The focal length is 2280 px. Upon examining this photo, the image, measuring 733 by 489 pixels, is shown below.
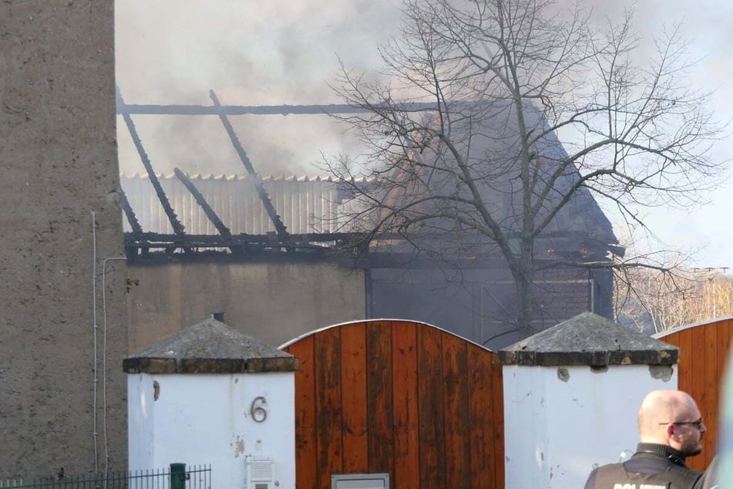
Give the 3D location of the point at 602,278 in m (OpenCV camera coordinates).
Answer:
(4.37, 0.64, 42.22)

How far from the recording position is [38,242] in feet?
56.5

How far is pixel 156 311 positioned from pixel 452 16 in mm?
8981

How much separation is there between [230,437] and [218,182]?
30.2 meters

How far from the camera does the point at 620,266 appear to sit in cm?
3133

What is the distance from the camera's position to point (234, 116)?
46.2 meters

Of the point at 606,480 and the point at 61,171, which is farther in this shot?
the point at 61,171

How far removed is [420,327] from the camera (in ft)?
57.0

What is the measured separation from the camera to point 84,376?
57.4 ft

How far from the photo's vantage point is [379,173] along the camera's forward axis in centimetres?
3222

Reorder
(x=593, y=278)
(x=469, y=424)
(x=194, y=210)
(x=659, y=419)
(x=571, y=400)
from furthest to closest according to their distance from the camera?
1. (x=194, y=210)
2. (x=593, y=278)
3. (x=469, y=424)
4. (x=571, y=400)
5. (x=659, y=419)

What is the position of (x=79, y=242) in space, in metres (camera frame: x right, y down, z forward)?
(-2.21, -0.01, 17.53)

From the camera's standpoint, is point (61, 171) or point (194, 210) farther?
point (194, 210)

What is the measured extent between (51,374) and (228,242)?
21.9 meters

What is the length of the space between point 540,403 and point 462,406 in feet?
8.06

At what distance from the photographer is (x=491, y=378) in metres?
17.7

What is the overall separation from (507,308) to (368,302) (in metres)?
2.47

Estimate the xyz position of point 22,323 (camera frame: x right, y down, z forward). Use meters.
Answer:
(-2.57, 0.59, 17.00)

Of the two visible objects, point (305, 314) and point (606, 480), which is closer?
point (606, 480)

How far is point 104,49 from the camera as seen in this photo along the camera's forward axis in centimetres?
1814

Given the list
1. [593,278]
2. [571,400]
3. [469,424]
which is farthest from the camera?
[593,278]

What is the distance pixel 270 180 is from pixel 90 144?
27.6 meters

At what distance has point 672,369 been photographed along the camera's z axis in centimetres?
1512
